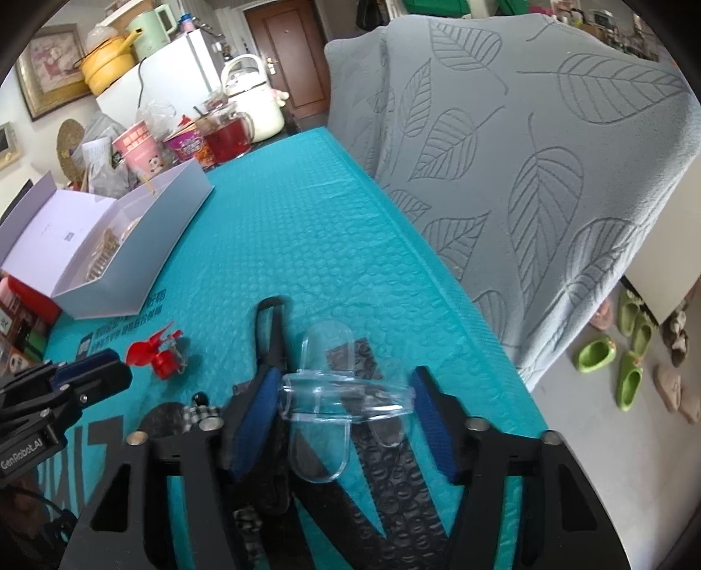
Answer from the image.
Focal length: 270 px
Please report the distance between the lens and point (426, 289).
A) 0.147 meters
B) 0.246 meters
A
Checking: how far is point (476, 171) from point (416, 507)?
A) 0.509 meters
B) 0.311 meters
B
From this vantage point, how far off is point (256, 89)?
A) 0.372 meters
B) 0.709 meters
A
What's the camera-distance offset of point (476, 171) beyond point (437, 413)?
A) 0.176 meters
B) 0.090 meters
A
